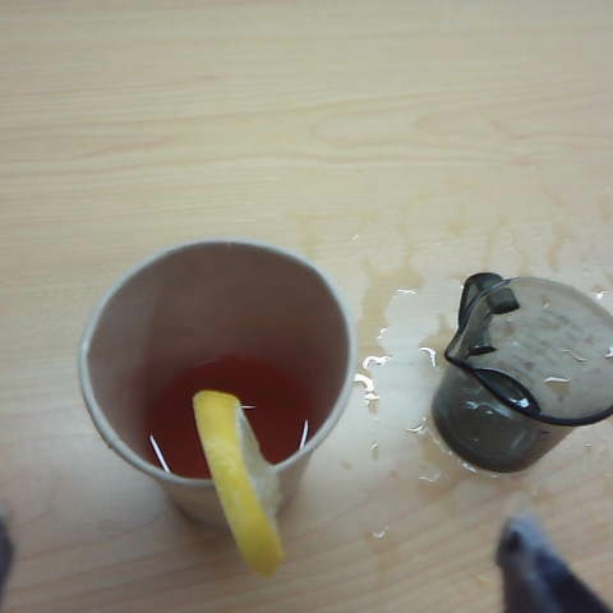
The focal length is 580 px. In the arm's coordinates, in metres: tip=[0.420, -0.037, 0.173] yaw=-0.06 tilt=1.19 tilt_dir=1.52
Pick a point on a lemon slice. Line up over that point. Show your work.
Lemon slice: at (238, 480)
Where the gripper would land: (258, 586)
Gap right in the picture ≈ -0.005 m
Gap up in the picture ≈ 0.017 m
Picture right, in the arm's axes = (cos(yaw), sin(yaw)) = (cos(-0.06), sin(-0.06)) = (0.998, -0.060)
Picture up, in the arm's axes = (-sin(yaw), cos(yaw)) = (0.060, 0.998)
Move = gap right × picture right + gap up × picture up = -0.005 × (0.998, -0.060) + 0.017 × (0.060, 0.998) = (-0.004, 0.017) m
New position = tip + move = (0.420, -0.037) + (-0.004, 0.017) = (0.416, -0.020) m
Distance to move = √((-0.004)² + 0.017²) = 0.017 m
Lined up to begin with (within 0.02 m)? 0.017 < 0.02, so yes
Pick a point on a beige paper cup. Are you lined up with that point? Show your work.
Beige paper cup: at (130, 321)
Where the gripper would land: (258, 586)
Gap right in the picture ≈ -0.043 m
Gap up in the picture ≈ 0.073 m
Picture right, in the arm's axes = (cos(yaw), sin(yaw)) = (cos(-0.06), sin(-0.06)) = (0.998, -0.060)
Picture up, in the arm's axes = (-sin(yaw), cos(yaw)) = (0.060, 0.998)
Move = gap right × picture right + gap up × picture up = -0.043 × (0.998, -0.060) + 0.073 × (0.060, 0.998) = (-0.039, 0.075) m
New position = tip + move = (0.420, -0.037) + (-0.039, 0.075) = (0.381, 0.038) m
Distance to move = √((-0.039)² + 0.075²) = 0.085 m
Lined up (within 0.02 m)? 0.085 ≥ 0.02, so no
